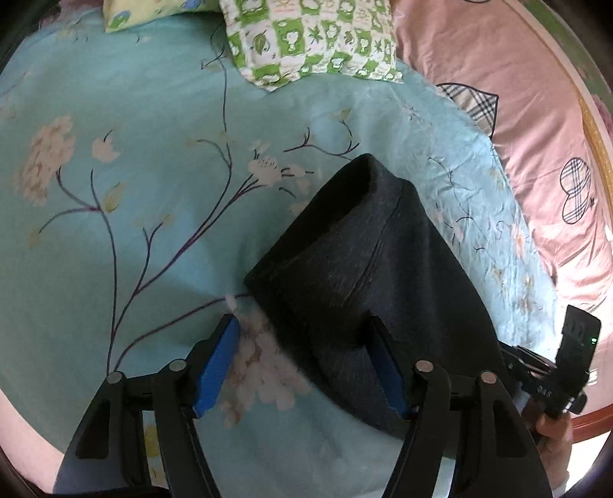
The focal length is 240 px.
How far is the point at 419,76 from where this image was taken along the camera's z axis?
0.333 metres

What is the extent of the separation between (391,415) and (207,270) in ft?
0.461

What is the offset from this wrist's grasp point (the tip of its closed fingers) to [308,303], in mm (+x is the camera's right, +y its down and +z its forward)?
(4, -13, -20)

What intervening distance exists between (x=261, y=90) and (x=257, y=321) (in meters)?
0.205

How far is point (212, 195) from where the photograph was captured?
5.05 inches

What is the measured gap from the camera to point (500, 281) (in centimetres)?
26.6

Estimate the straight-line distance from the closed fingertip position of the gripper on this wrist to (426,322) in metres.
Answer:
0.087

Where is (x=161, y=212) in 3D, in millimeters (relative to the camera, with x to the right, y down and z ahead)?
(-77, -25, 111)

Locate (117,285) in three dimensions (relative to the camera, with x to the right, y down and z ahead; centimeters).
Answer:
(-9.0, 1.3, 9.0)

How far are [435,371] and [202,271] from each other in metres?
0.113

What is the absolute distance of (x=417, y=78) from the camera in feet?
1.091

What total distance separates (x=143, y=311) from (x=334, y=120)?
22.5 cm

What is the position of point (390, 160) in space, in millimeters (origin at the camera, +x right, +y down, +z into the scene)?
(95, -104, 224)

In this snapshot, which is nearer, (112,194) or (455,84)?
(112,194)

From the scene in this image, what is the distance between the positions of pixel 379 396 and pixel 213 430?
0.095m

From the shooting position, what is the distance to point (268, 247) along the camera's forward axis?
5.21 inches

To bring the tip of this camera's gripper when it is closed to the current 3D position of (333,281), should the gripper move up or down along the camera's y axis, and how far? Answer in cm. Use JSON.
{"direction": "up", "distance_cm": 2.3}

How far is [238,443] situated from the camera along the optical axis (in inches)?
3.41

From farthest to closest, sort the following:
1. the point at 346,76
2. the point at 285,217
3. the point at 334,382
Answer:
the point at 346,76, the point at 285,217, the point at 334,382

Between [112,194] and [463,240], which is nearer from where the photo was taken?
[112,194]

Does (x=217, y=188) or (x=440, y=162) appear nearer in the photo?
(x=217, y=188)

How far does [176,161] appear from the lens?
0.124m

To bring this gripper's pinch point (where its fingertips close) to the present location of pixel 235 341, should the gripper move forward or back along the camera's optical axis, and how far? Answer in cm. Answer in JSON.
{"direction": "back", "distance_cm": 2.7}

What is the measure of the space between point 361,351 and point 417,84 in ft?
1.624

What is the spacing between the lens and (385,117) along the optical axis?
26.0 cm

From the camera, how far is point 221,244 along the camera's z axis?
121mm

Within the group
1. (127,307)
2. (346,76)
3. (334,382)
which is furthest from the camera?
(346,76)
